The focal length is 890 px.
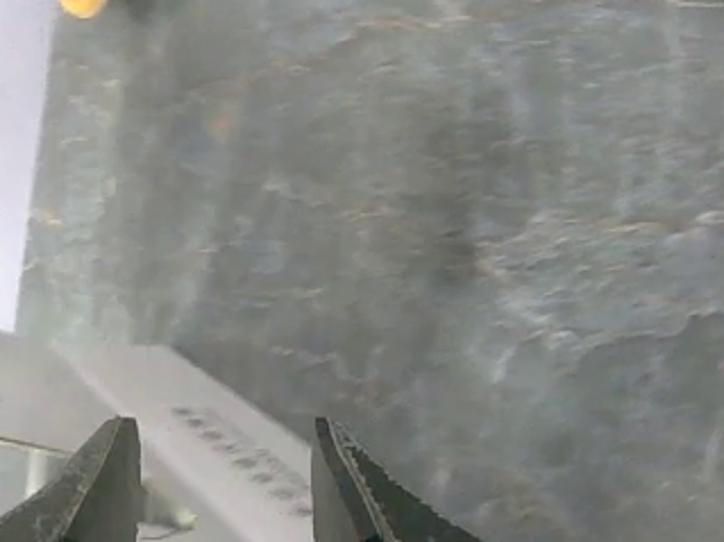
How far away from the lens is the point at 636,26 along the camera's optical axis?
8.62 inches

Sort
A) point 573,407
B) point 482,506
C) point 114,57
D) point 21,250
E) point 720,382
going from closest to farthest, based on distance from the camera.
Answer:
point 720,382
point 573,407
point 482,506
point 114,57
point 21,250

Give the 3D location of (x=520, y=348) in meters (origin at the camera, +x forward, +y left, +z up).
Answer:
(0.243, -0.041, -0.021)

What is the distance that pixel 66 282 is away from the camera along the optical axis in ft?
1.76

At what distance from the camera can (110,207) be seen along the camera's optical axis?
1.584 feet

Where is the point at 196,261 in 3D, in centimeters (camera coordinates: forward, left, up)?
(39.5, 7.5, 0.4)

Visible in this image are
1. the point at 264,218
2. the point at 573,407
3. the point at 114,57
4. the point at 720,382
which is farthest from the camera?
the point at 114,57

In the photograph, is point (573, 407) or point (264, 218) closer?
point (573, 407)

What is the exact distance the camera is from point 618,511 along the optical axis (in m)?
0.22

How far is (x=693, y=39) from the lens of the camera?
20.7 cm

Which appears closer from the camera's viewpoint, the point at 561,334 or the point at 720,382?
the point at 720,382

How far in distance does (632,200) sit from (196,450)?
0.511 feet

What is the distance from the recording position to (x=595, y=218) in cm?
22.5

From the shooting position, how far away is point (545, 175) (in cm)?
23.9

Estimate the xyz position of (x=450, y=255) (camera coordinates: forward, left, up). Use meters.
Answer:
(0.266, -0.025, 0.004)

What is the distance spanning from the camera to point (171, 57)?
424 mm

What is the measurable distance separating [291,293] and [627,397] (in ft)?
0.48

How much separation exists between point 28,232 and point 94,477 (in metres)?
0.54

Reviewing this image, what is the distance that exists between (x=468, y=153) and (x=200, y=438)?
13.1 cm

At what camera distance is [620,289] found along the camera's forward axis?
0.22 m

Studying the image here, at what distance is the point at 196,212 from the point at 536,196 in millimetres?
197
